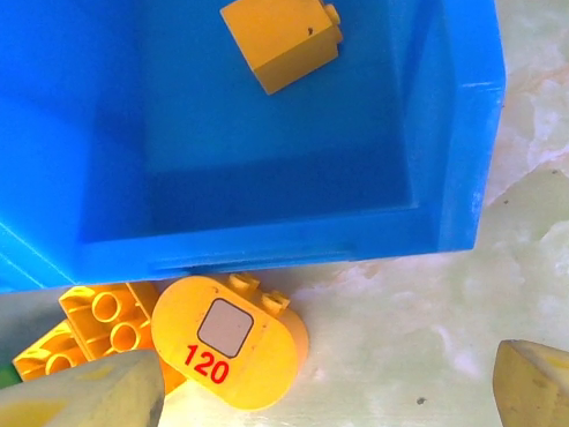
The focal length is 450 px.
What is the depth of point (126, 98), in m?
0.208
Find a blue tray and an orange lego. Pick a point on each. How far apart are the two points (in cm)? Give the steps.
Blue tray: at (120, 149), depth: about 19.9 cm
Orange lego: at (286, 34), depth: about 18.6 cm
Gap in the image plane: about 8.8 cm
Depth gap = 19.9 - 18.6 = 1.3 cm
Distance = sqrt(gap in the image plane^2 + depth gap^2) = sqrt(8.8^2 + 1.3^2) = 8.9 cm
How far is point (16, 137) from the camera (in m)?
0.142
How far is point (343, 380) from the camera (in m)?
0.199
